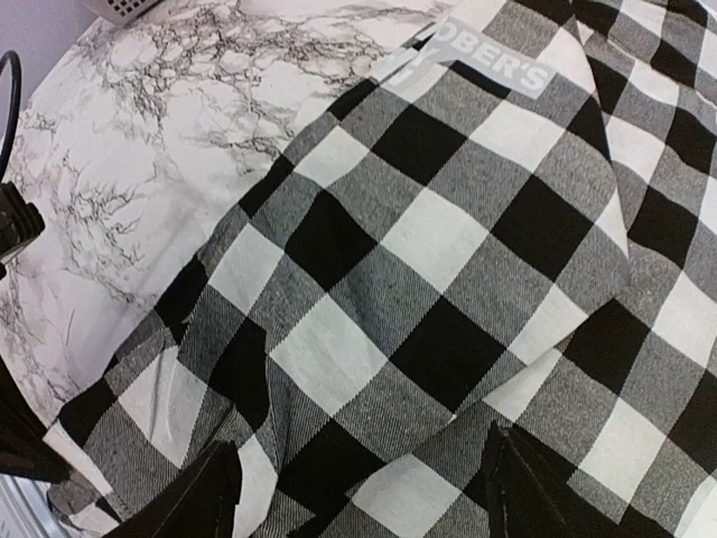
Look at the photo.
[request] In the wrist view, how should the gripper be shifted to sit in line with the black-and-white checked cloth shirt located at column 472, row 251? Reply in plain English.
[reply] Aligning the claw with the black-and-white checked cloth shirt in the gripper frame takes 5.3 cm right and 2.1 cm up.
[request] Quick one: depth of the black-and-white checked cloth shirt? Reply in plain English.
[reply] The camera is separated from the black-and-white checked cloth shirt by 16.4 cm.
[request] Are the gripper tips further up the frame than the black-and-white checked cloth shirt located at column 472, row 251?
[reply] No.
